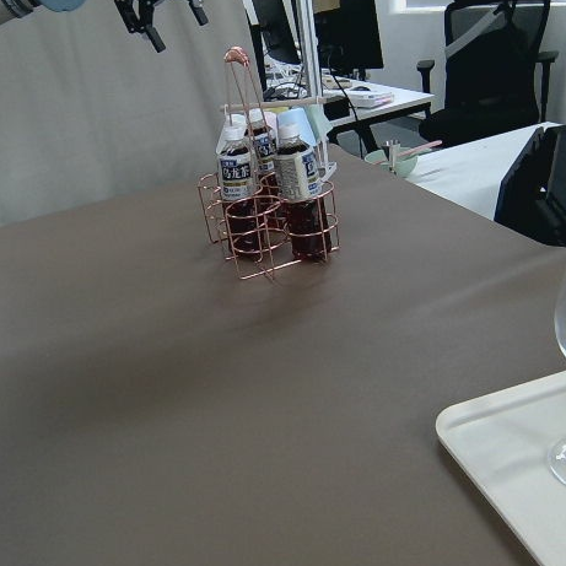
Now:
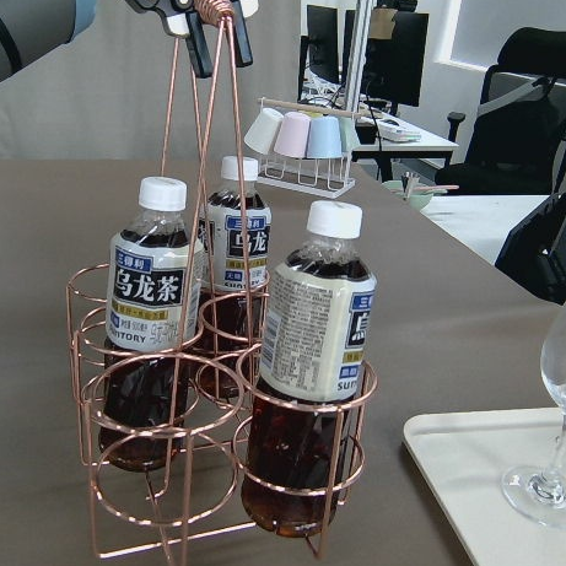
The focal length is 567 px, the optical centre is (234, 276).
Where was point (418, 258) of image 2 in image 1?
[415, 232]
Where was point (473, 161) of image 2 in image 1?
[453, 104]
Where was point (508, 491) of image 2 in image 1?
[556, 468]
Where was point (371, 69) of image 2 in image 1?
[327, 42]
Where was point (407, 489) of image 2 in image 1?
[452, 491]
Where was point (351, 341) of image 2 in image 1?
moved
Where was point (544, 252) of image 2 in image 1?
[541, 192]
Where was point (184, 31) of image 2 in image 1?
moved
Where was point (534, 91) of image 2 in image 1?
[497, 19]
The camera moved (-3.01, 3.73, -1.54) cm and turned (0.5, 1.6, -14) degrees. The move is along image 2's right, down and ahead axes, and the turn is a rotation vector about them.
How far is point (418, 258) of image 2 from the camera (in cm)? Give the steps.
In image 1: (415, 232)
Lens distortion: small
Corrected for the turn = (415, 232) rotated by (-0.5, -1.6, 14) degrees = (402, 280)
Parallax in y = 280 - 258 = 22 px
Pixels from centre = 280 - 276 = 4 px
Depth = (focal length · move down - pixels from centre · move ahead) / parallax = (567 · 3.73 - 4 · (-1.54)) / 22 = (2114.91 - (-6.16)) / 22 = 2121.07 / 22 = 96.4 cm
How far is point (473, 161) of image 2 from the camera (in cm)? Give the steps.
In image 1: (453, 104)
Lens distortion: small
Corrected for the turn = (453, 104) rotated by (-0.5, -1.6, 14) degrees = (469, 167)
Parallax in y = 167 - 161 = 6 px, too small to triangulate
Estimated depth ≈ 320.2 cm
